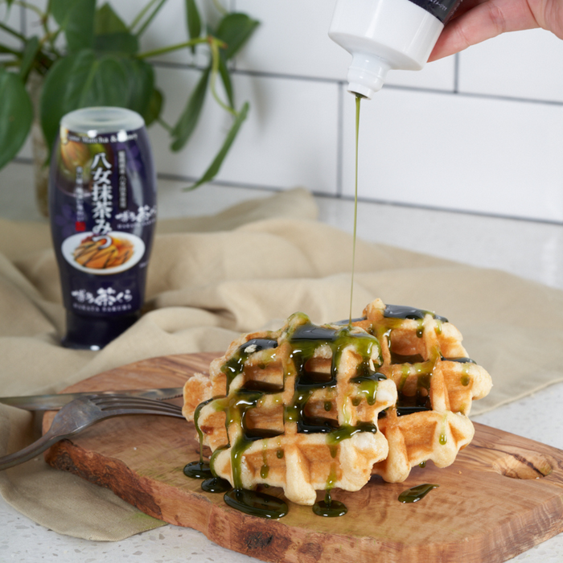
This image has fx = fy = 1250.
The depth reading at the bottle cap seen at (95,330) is 805 millimetres.
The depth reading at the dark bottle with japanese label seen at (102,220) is 766 millimetres.
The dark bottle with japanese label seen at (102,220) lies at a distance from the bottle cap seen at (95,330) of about 80 millimetres.
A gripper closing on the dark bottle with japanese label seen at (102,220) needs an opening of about 64 millimetres.
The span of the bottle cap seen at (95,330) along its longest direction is 50 millimetres.
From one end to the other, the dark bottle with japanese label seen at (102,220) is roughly 150 millimetres.
